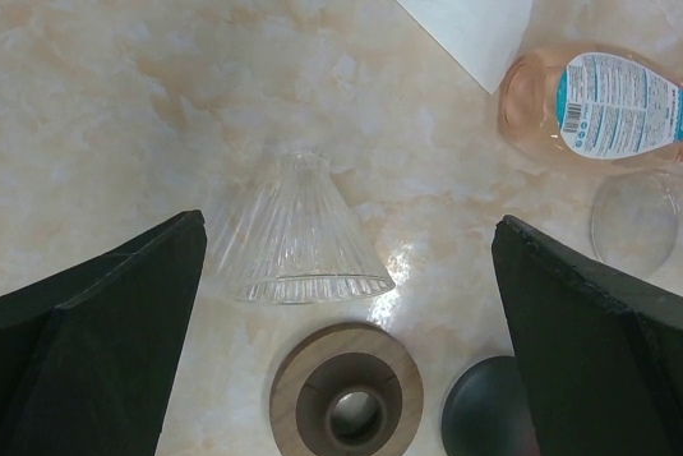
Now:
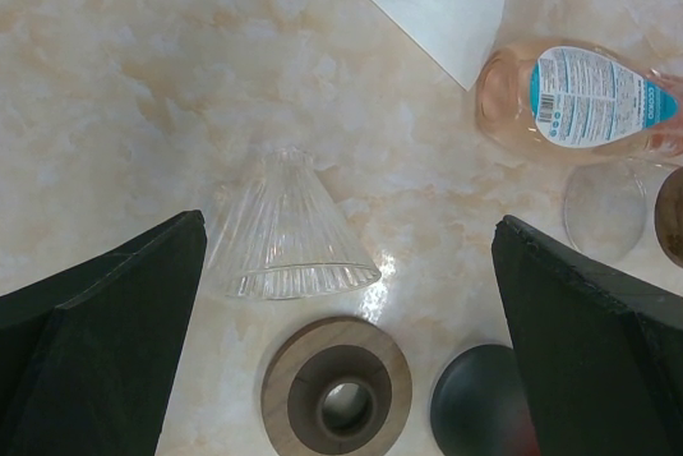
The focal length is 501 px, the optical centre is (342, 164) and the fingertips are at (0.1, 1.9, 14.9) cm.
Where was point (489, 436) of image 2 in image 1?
[501, 452]
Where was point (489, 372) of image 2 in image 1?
[503, 385]
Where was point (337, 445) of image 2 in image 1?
[345, 453]
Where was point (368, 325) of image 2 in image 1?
[380, 332]
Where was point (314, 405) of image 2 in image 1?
[323, 413]
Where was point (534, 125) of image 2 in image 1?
[558, 134]
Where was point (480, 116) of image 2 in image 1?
[503, 122]
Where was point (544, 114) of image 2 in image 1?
[570, 124]
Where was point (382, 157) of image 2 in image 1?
[400, 161]
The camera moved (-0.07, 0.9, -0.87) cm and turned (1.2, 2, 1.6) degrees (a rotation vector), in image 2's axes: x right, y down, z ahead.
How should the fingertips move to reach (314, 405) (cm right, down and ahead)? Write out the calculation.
Match in image 1: (323, 413)
Lens distortion: small
Without the rotation = (323, 413) rotated by (-1.2, -2, -1.6) degrees = (312, 427)
Parallax in y = 427 - 405 = 22 px
Pixels from centre = 427 - 164 = 263 px
Depth = (focal length · move down - pixels from centre · move ahead) / parallax = (501 · 0.9 - 263 · (-0.87)) / 22 = (450.9 - (-228.81)) / 22 = 679.71 / 22 = 30.9 cm
Right of the camera = (x - centre x) · depth / focal length = (314 - 342) · 30.9 / 501 = -1.7 cm
Down from the camera = (y - centre y) · depth / focal length = (405 - 164) · 30.9 / 501 = 14.9 cm
From the fingertips = (right, down, depth) - fingertips = (-1.7, 14.9, 30.9) - (0.1, 1.9, 14.9) = (-1.8, 13.0, 16.0) cm
If I closed now, would that point be between the fingertips? no
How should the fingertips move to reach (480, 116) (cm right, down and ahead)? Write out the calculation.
Match in image 1: (503, 122)
Lens distortion: small, but the parallax is too slight for a reliable depth
Depth ≈ 36.1 cm
Right of the camera = (x - centre x) · depth / focal length = (480 - 342) · 36.1 / 501 = 9.9 cm
Down from the camera = (y - centre y) · depth / focal length = (116 - 164) · 36.1 / 501 = -3.5 cm
From the fingertips = (right, down, depth) - fingertips = (9.9, -3.5, 36.1) - (0.1, 1.9, 14.9) = (9.8, -5.4, 21.2) cm
If I closed now, would that point be between the fingertips? no
